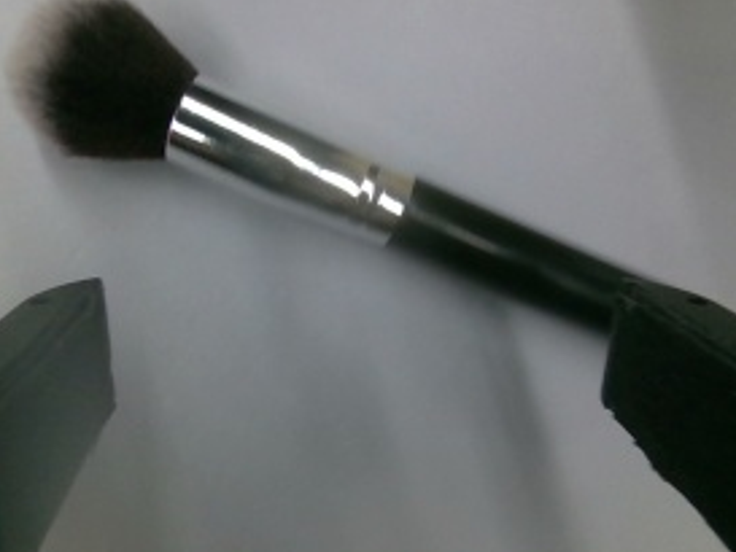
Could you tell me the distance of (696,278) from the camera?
0.487 feet

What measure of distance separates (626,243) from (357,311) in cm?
6.6

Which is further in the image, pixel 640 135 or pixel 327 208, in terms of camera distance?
pixel 640 135

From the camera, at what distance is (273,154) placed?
120mm

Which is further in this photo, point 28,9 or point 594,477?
point 594,477

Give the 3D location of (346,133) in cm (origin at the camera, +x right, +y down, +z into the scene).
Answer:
(-0.5, -3.4, 13.8)

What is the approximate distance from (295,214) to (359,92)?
0.034m

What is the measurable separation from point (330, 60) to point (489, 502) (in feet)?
0.370

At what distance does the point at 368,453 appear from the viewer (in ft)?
0.469

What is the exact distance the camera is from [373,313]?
14.1 centimetres

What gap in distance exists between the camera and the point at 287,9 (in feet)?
0.443

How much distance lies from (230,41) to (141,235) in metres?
0.050

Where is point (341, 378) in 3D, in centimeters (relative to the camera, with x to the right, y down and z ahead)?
(-0.7, 2.5, 14.1)

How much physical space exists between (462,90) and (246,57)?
0.051 metres

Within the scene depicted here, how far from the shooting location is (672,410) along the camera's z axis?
0.278 feet

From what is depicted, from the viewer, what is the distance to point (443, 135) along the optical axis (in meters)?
0.140

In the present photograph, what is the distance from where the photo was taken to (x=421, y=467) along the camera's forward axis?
0.145 metres

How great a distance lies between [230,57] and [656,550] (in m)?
0.158

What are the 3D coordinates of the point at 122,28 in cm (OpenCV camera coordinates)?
(-4.8, -4.8, 10.9)

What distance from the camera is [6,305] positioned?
0.132 meters
